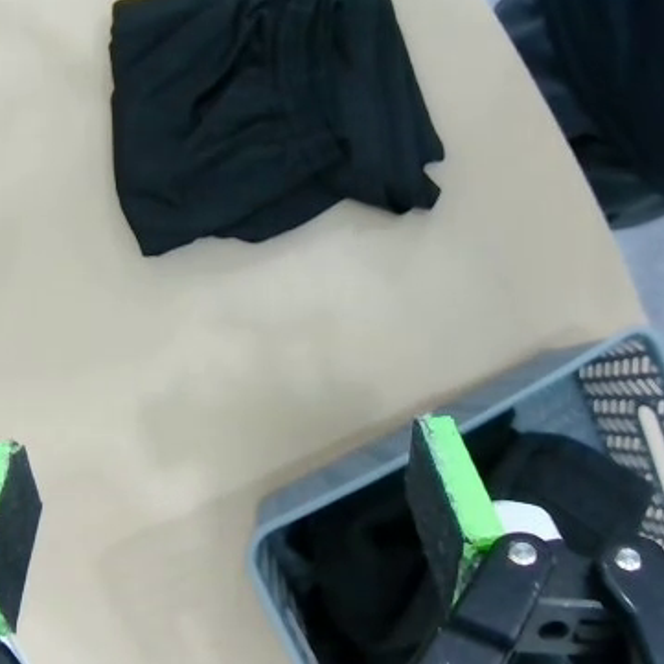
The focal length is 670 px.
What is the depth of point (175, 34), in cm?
49.4
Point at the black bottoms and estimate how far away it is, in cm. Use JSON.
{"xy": [262, 105], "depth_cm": 48.2}
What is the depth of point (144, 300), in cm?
50.1
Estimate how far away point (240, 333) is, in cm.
50.1
